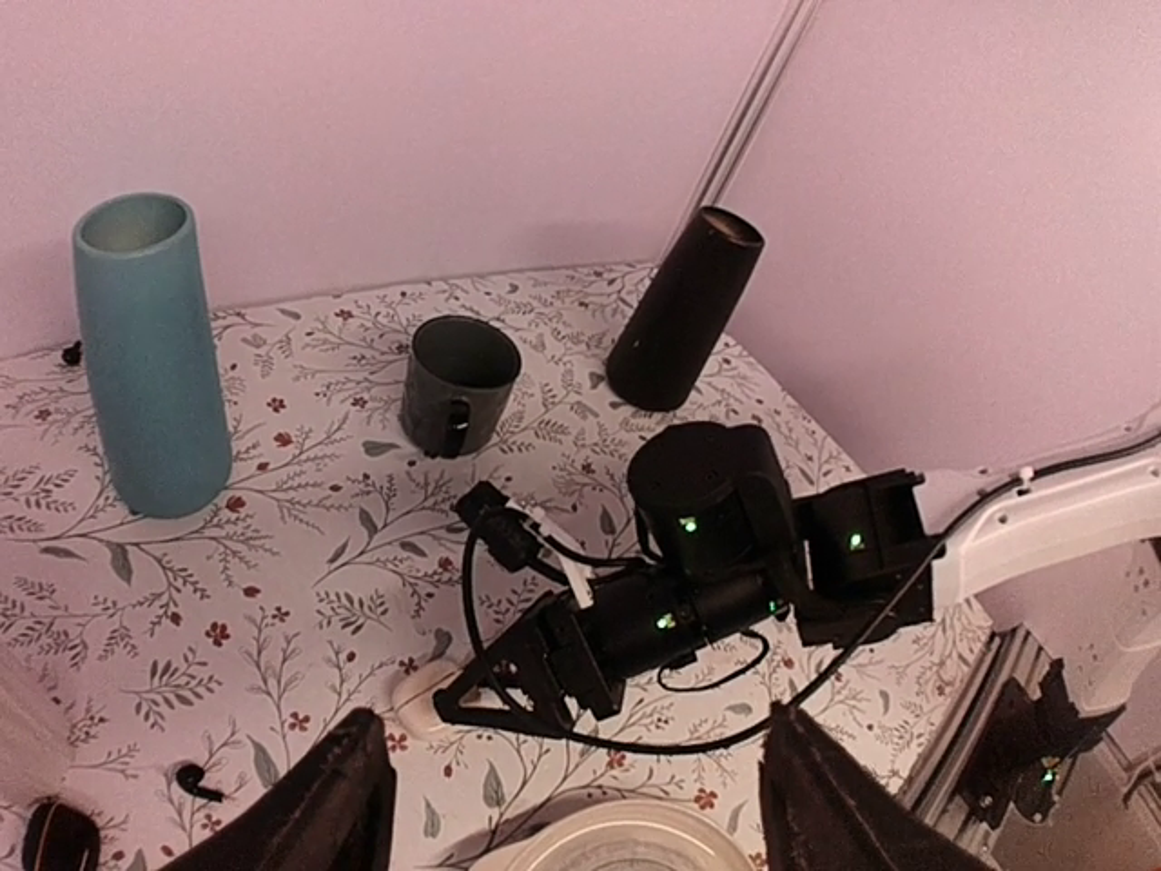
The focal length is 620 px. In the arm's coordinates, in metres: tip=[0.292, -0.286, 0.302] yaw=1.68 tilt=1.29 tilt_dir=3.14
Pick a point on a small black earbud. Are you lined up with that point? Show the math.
Small black earbud: at (191, 775)
Spot straight below the gripper: below the picture
Error right in the picture: about -0.124 m
Error up in the picture: about 0.029 m
Picture right, in the arm's axes = (cos(yaw), sin(yaw)) = (cos(1.68), sin(1.68)) = (-0.109, 0.994)
Picture up, in the arm's axes = (-sin(yaw), cos(yaw)) = (-0.994, -0.109)
Move = error right * picture right + error up * picture up = -0.124 * (-0.109, 0.994) + 0.029 * (-0.994, -0.109) = (-0.015, -0.126) m
New position = tip + move = (0.292, -0.286) + (-0.015, -0.126) = (0.277, -0.412) m
Length of the move = sqrt((-0.015)^2 + (-0.126)^2) = 0.127 m
Lined up (within 0.02 m)? 0.127 >= 0.02, so no
